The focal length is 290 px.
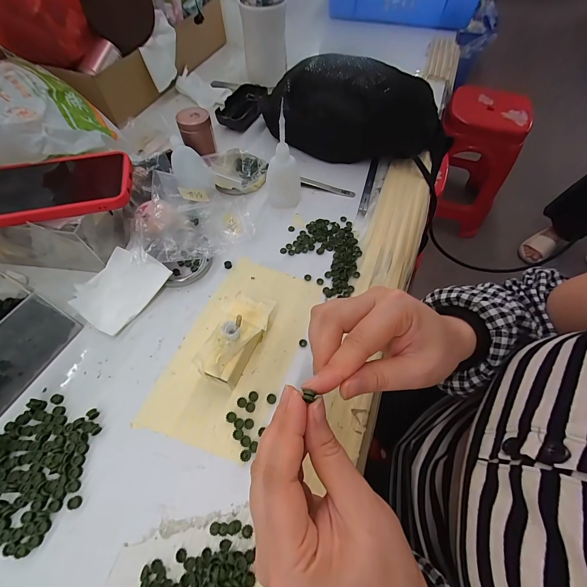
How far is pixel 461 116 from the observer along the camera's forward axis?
1.10 metres

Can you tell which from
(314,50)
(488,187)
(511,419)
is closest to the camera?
(511,419)

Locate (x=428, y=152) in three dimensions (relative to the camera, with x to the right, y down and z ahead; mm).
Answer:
(208, -216, 446)

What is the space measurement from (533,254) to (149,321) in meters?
1.57

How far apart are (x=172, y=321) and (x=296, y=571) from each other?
0.24 m

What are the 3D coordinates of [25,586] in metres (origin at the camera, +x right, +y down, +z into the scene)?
(-0.188, 0.206, 0.204)

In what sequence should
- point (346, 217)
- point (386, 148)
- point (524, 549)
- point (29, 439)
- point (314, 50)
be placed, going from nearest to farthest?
point (524, 549) → point (29, 439) → point (346, 217) → point (386, 148) → point (314, 50)

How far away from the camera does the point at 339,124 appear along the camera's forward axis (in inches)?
15.87

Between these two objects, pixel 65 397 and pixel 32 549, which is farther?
pixel 65 397

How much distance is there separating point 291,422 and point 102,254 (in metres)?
0.30

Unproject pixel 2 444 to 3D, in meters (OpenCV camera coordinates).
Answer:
(-0.243, 0.125, 0.242)

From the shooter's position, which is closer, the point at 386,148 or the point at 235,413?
the point at 235,413

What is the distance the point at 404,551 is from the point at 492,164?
1.40 metres

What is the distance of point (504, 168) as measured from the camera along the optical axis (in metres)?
1.14

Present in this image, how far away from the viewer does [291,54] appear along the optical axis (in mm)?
896

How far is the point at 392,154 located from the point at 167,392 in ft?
1.44

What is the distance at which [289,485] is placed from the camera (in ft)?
0.47

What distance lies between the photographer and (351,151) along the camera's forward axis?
1.419 feet

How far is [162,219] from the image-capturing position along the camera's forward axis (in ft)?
1.12

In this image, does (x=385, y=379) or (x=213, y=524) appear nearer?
(x=385, y=379)

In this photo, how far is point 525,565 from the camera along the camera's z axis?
0.15 meters

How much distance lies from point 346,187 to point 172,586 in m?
0.44

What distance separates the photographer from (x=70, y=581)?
20.7 cm
